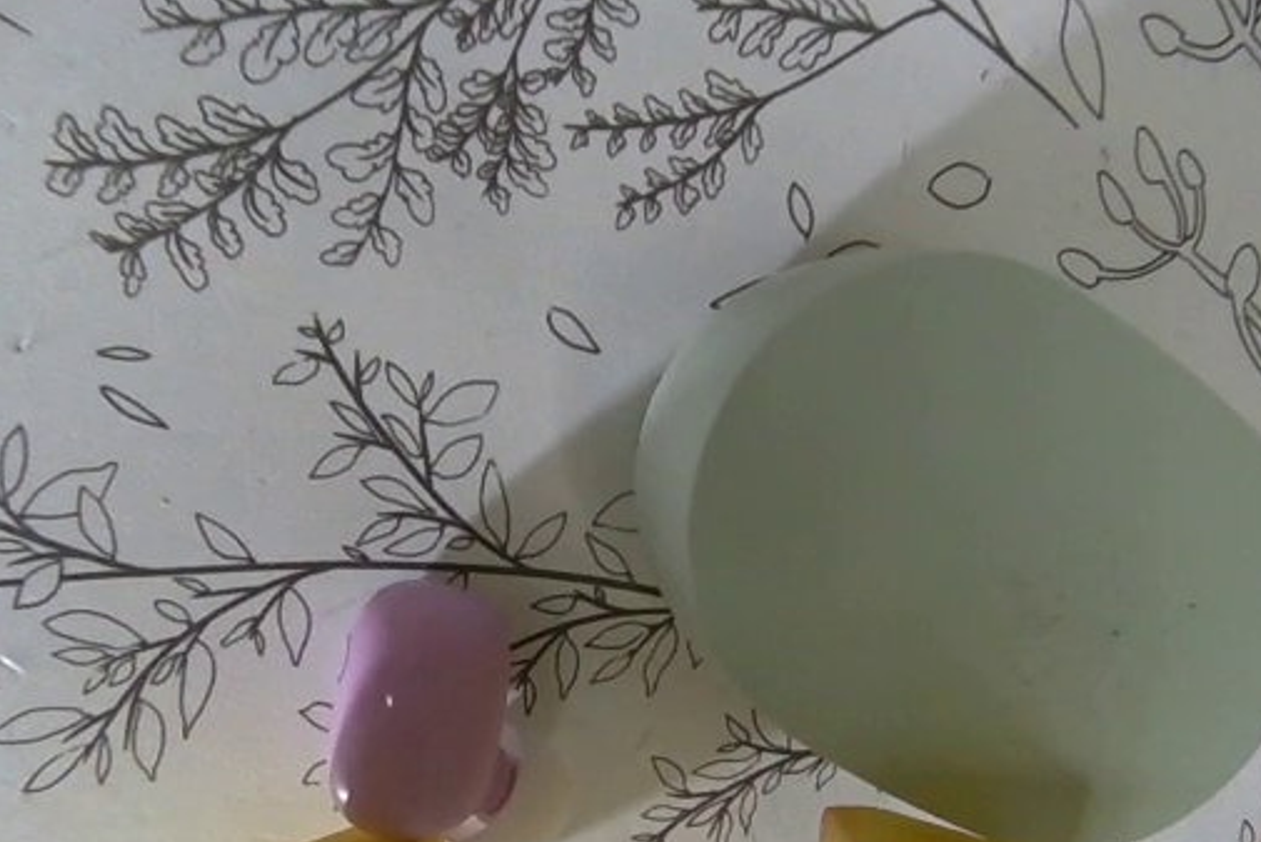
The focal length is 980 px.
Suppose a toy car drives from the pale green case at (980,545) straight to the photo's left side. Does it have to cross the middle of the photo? yes
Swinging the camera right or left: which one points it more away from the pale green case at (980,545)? left
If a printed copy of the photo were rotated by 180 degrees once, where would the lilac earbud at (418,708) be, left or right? right
